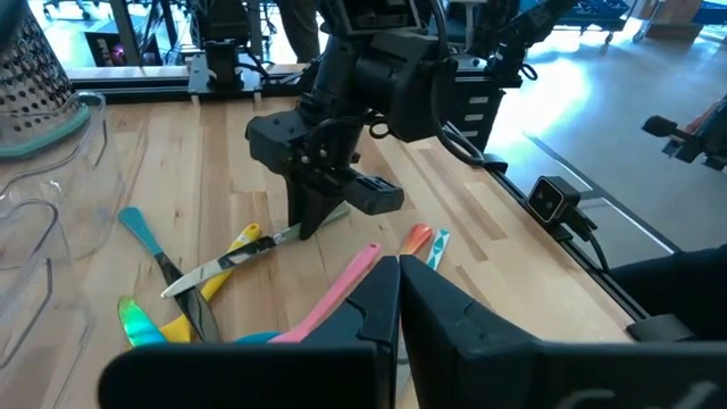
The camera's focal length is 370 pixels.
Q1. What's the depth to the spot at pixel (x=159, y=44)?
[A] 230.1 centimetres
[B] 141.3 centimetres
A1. A

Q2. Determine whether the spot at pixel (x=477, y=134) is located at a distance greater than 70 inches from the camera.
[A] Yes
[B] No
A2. B

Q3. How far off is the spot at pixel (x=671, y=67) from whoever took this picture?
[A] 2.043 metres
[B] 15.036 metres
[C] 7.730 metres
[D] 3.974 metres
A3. D

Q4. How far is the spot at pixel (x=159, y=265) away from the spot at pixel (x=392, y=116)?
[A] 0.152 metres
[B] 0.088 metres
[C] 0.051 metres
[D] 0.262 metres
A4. D

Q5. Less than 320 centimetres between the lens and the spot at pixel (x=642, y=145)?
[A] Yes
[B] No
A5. A

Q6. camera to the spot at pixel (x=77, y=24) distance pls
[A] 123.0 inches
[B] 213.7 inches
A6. A

